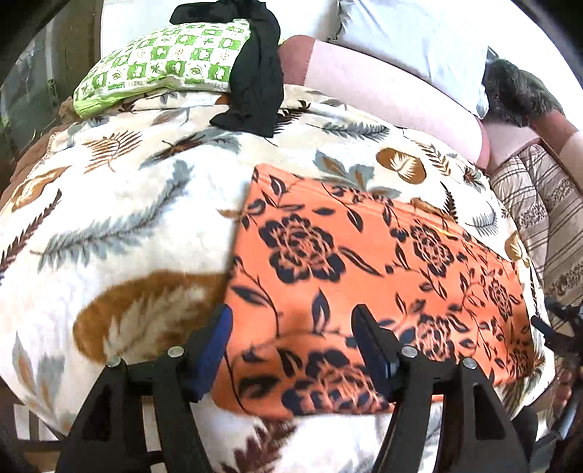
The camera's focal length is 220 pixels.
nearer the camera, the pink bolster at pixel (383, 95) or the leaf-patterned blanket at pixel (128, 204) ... leaf-patterned blanket
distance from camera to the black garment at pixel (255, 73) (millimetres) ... 342
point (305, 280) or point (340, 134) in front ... point (305, 280)
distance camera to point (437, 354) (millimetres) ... 159
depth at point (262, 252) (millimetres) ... 184
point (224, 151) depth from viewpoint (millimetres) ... 268
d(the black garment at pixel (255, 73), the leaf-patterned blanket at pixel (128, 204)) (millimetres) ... 351
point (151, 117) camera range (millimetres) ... 330
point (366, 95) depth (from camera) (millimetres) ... 467
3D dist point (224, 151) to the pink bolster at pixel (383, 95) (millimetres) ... 488
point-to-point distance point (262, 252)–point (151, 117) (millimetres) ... 403
